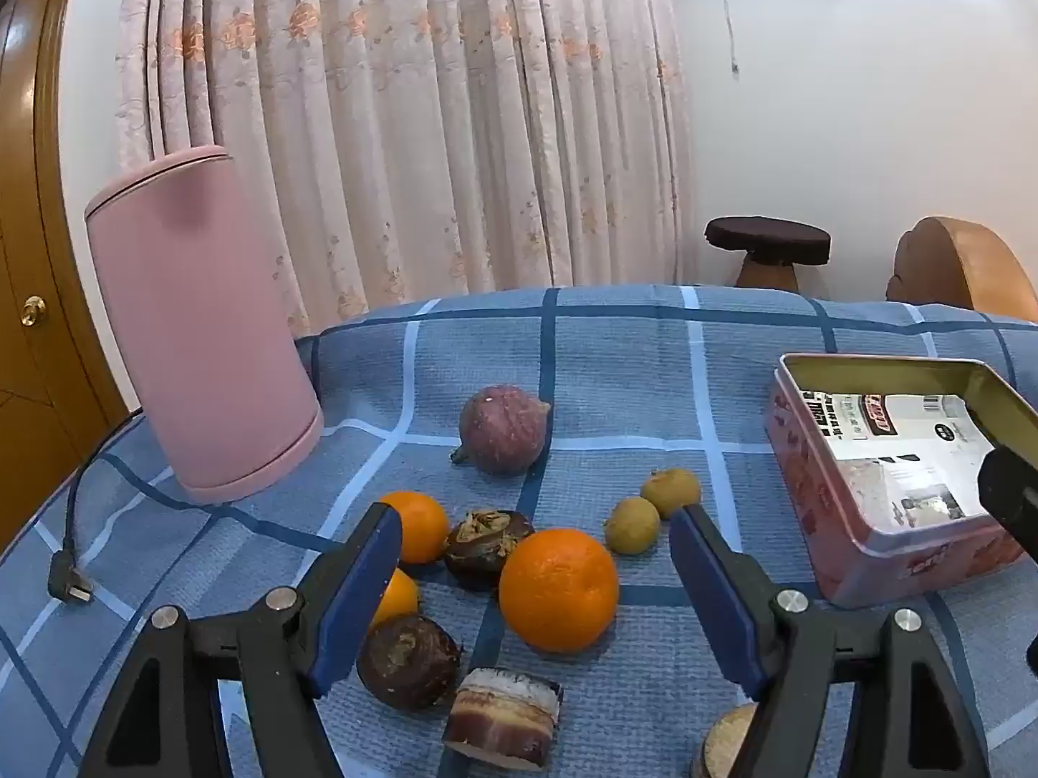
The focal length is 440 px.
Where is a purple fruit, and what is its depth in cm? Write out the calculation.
Pixel: (502, 421)
Endpoints: (492, 474), (511, 386)
Size in the image = √((511 - 492)² + (474 - 386)²) = 90 px
Real size ≈ 4.9 cm
Distance from the camera = focal length × real size / size in the image = 440 × 4.9 / 90 = 24.0 cm
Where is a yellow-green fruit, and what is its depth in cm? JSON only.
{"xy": [634, 522], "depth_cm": 18.5}
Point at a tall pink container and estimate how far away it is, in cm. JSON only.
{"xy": [228, 399], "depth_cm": 23.2}
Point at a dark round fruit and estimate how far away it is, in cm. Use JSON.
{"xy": [407, 661], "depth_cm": 13.1}
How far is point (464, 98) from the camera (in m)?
1.014
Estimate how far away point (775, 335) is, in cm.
27.6
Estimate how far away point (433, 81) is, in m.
0.911
